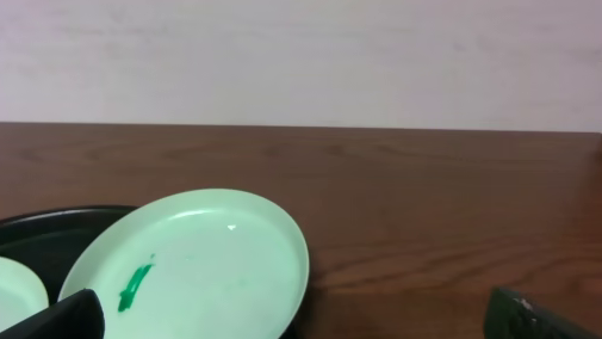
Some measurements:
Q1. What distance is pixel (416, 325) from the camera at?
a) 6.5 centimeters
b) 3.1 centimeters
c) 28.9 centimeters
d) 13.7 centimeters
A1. c

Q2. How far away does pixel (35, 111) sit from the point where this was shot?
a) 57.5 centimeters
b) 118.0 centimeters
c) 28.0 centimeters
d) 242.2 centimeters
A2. a

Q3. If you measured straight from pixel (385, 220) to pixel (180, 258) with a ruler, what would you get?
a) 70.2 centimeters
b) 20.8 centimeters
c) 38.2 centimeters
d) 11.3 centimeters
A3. b

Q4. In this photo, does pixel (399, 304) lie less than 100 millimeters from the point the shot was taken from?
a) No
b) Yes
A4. a

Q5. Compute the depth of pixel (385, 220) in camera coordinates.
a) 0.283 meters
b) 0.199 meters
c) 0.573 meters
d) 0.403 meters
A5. d

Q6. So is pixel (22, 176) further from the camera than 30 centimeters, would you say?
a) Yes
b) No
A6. a

